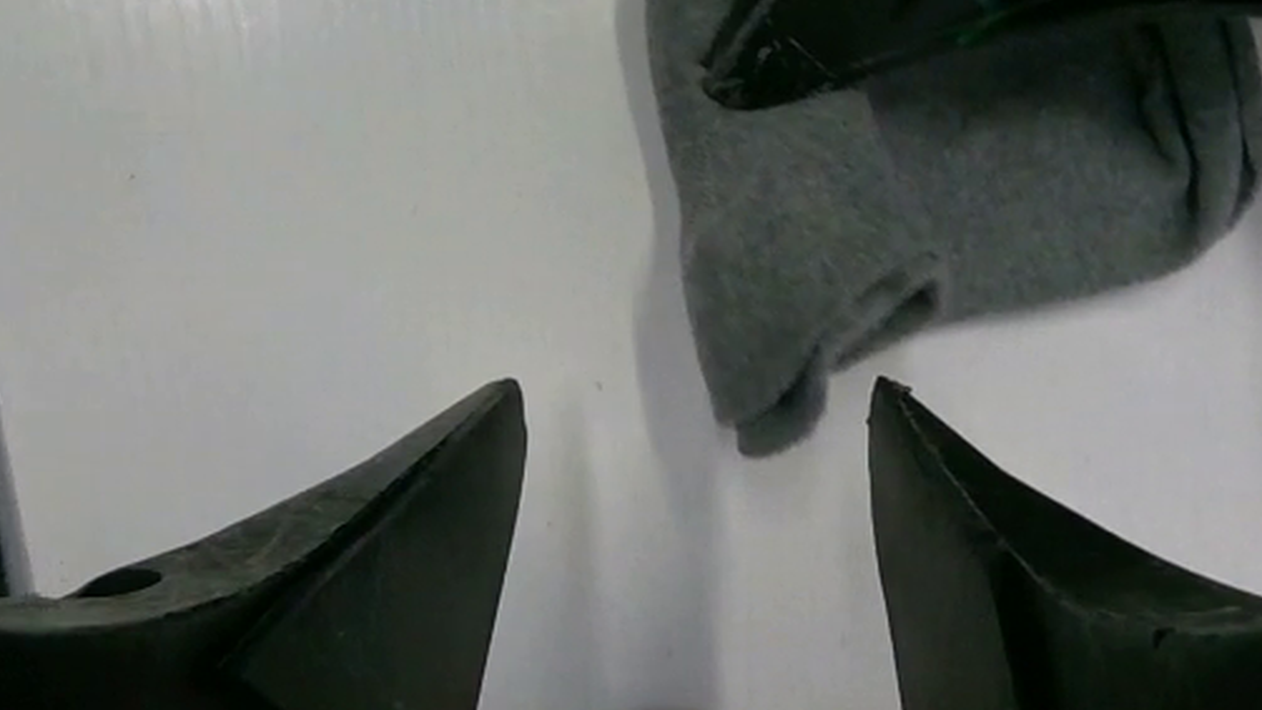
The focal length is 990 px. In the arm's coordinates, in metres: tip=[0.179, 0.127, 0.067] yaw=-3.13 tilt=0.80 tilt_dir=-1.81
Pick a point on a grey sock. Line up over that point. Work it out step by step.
Grey sock: pixel (984, 204)
Where the gripper would land: (632, 344)
Error right in the picture ≈ 0.077 m
Error up in the picture ≈ 0.029 m
Picture right, in the arm's axes = (cos(yaw), sin(yaw)) = (cos(-3.13), sin(-3.13)) = (-1.000, -0.012)
Picture up, in the arm's axes = (-sin(yaw), cos(yaw)) = (0.012, -1.000)
Move = error right × picture right + error up × picture up = 0.077 × (-1.000, -0.012) + 0.029 × (0.012, -1.000) = (-0.077, -0.030) m
New position = tip + move = (0.179, 0.127) + (-0.077, -0.030) = (0.102, 0.097) m
Distance to move = √((-0.077)² + (-0.030)²) = 0.083 m
Lined up before the move (within 0.02 m)? 0.083 ≥ 0.02, so no
